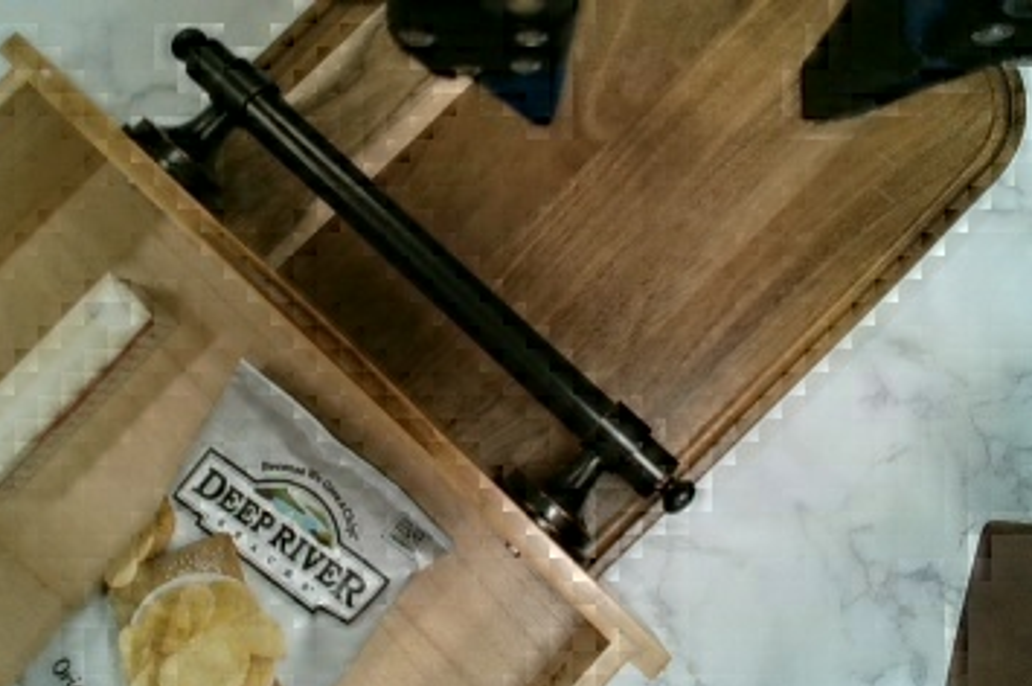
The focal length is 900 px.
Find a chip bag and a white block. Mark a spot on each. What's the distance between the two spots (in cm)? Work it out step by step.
Chip bag: at (268, 553), depth: about 39.0 cm
White block: at (36, 390), depth: about 40.0 cm
Gap in the image plane: about 12.7 cm
Depth gap = 40.0 - 39.0 = 1.0 cm
Straight-line distance = sqrt(gap in the image plane^2 + depth gap^2) = sqrt(12.7^2 + 1.0^2) = 12.7 cm
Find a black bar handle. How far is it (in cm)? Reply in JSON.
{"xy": [428, 268], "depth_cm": 38.1}
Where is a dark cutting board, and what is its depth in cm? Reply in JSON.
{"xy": [748, 248], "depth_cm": 44.6}
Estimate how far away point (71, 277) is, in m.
0.44
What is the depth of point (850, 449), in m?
0.44
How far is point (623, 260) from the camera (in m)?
0.45
